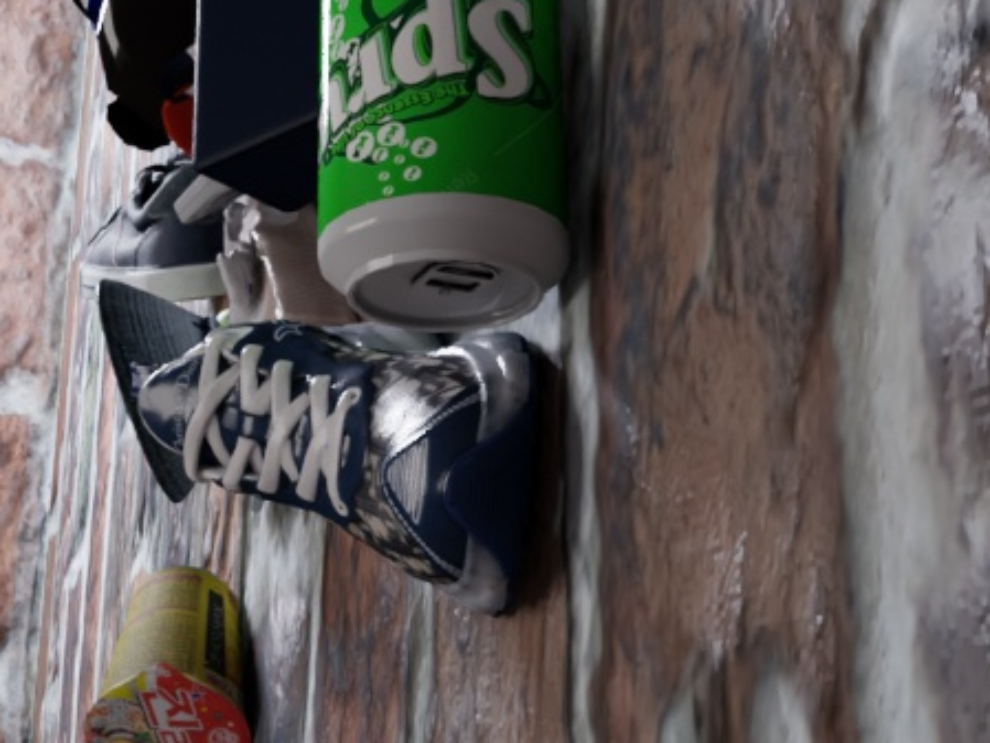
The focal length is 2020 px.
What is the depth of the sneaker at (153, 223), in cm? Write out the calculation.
Edges: (84, 245), (224, 245)
True size across the view ≈ 10.1 cm
Size in pixels = 224 - 84 = 140 px
Depth = focal length · true size / size in pixels = 2020 · 10.1 / 140 = 145.7 cm
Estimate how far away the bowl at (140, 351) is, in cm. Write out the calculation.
Edges: (185, 308), (164, 492)
True size across the view ≈ 10.7 cm
Size in pixels = √((185 - 164)² + (492 - 308)²) = 185 px
Depth = focal length · true size / size in pixels = 2020 · 10.7 / 185 = 116.8 cm
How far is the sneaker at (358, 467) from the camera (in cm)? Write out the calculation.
Edges: (121, 389), (540, 389)
True size across the view ≈ 16.3 cm
Size in pixels = 540 - 121 = 419 px
Depth = focal length · true size / size in pixels = 2020 · 16.3 / 419 = 78.6 cm
